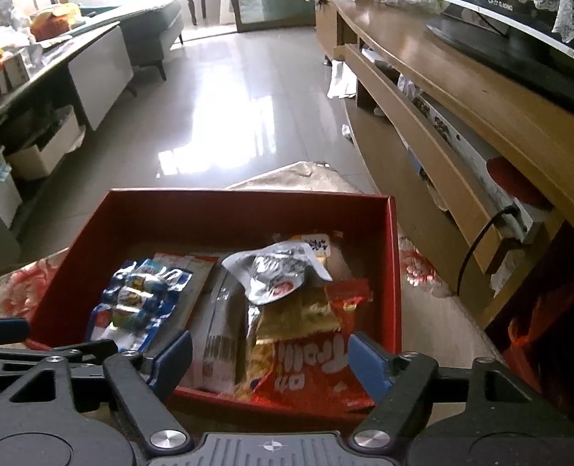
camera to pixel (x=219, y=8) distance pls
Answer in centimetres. 255.1 cm, roughly.
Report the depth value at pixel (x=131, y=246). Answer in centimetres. I'd estimate 34.7 cm.
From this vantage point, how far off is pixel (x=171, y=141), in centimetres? It's 108.1 cm away.
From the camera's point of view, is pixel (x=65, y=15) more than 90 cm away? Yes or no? yes
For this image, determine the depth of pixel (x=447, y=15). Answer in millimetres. It's roughly 802 mm from the lens.
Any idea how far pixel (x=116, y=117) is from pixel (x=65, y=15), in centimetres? It's about 79.2 cm.
